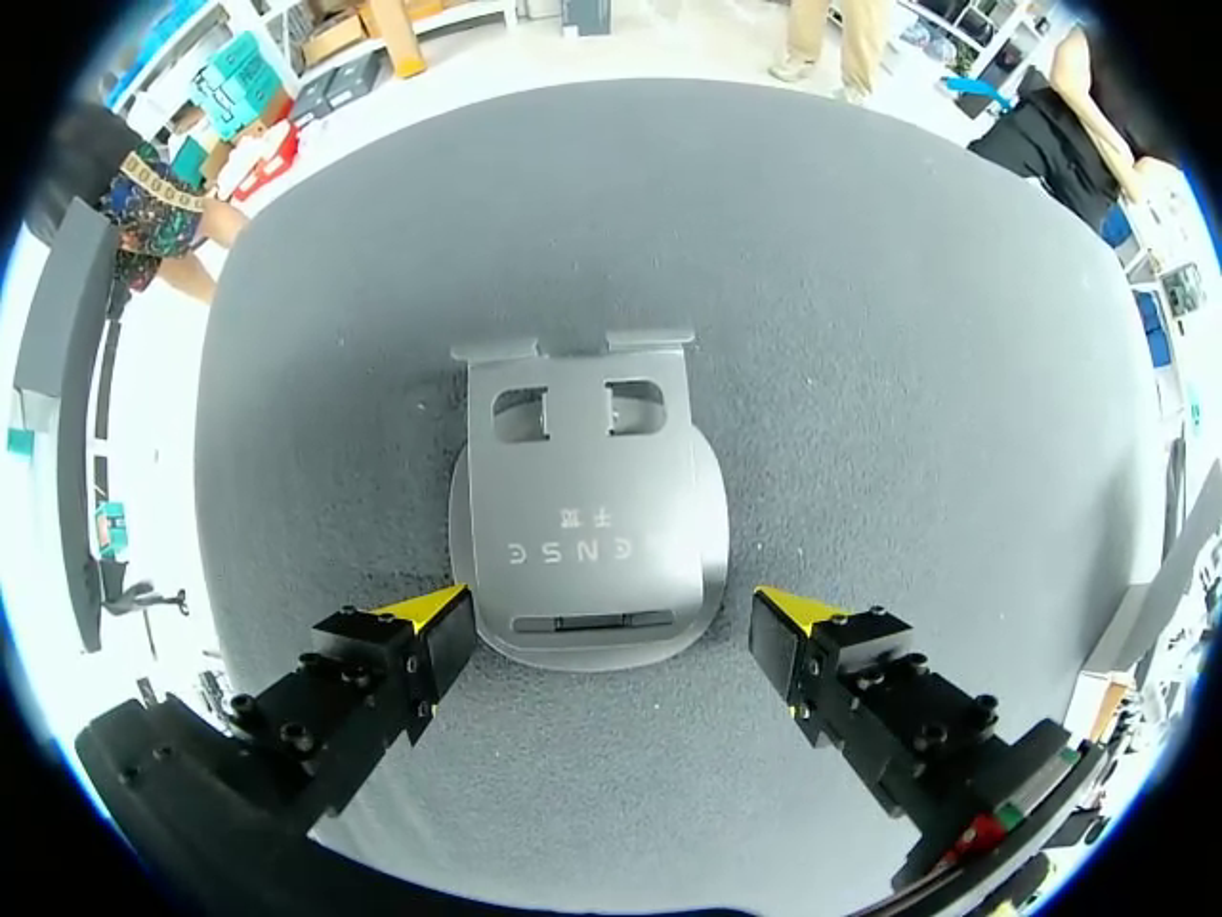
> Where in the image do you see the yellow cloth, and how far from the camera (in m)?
I can't find the yellow cloth in this picture.
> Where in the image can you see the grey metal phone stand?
(587, 526)
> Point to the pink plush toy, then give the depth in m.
This photo doesn't show any pink plush toy.
